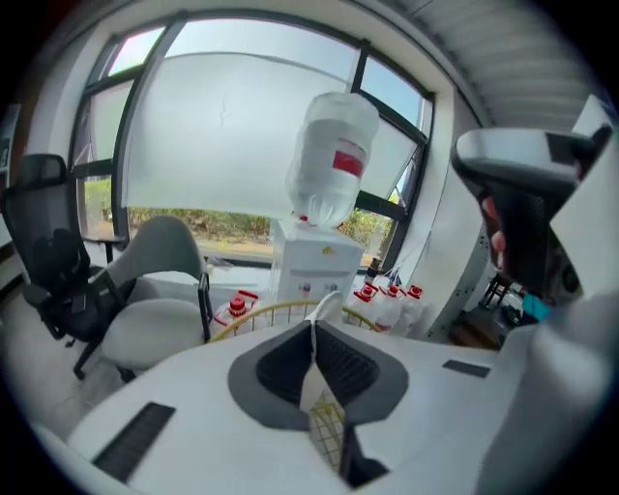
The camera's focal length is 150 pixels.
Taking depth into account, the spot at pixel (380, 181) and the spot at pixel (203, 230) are 159 cm apart.
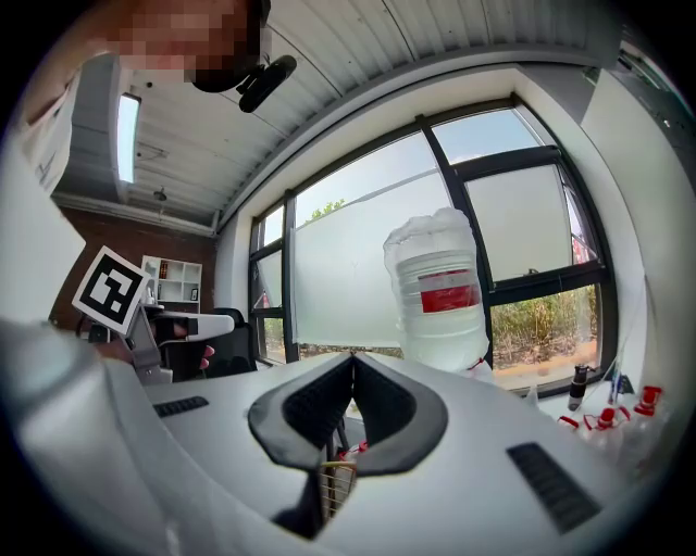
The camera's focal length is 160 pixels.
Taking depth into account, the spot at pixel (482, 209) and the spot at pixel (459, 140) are 62 cm apart.
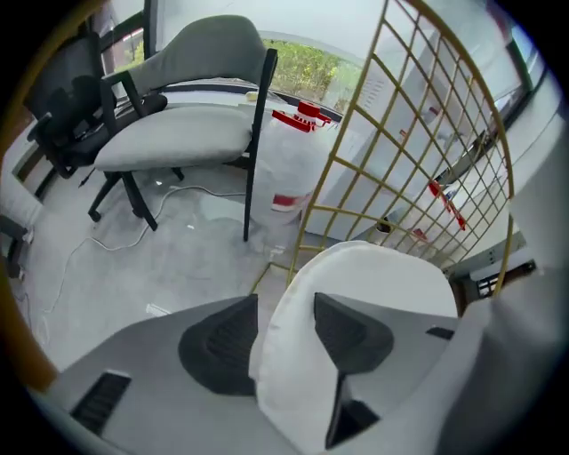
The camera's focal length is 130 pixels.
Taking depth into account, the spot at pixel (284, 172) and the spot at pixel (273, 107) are 45 cm apart.
